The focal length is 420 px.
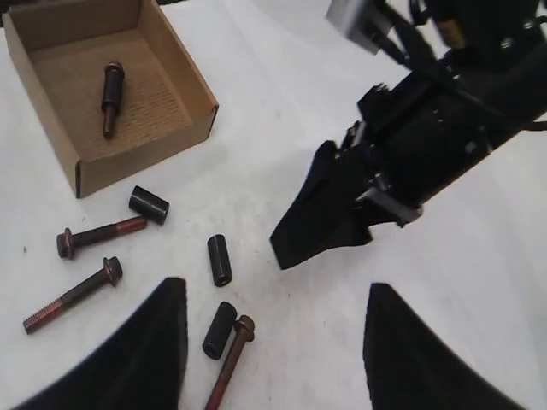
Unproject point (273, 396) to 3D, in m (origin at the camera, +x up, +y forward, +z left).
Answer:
(-0.148, 0.299, 0.000)

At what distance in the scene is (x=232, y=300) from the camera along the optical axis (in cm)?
33.2

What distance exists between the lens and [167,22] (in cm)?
42.1

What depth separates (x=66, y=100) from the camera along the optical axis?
1.237 feet

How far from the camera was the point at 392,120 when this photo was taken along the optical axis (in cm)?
25.4

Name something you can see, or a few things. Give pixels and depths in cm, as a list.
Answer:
- silver-grey bracket (352, 19): 24.6 cm

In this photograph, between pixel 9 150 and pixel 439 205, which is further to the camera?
pixel 439 205

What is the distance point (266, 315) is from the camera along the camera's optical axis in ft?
1.097

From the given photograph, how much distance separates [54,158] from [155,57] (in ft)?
0.521

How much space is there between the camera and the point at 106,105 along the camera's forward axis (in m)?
0.376

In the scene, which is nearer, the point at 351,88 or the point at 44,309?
the point at 44,309

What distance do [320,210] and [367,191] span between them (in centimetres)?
3.5

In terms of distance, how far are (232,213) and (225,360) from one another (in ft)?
0.405

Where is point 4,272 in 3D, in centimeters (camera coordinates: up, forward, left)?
(-5.8, 28.8, 18.2)

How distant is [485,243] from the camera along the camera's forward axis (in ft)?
1.550

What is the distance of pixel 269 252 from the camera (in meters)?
0.366

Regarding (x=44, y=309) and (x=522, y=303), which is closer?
(x=44, y=309)

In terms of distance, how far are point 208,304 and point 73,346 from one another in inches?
9.70
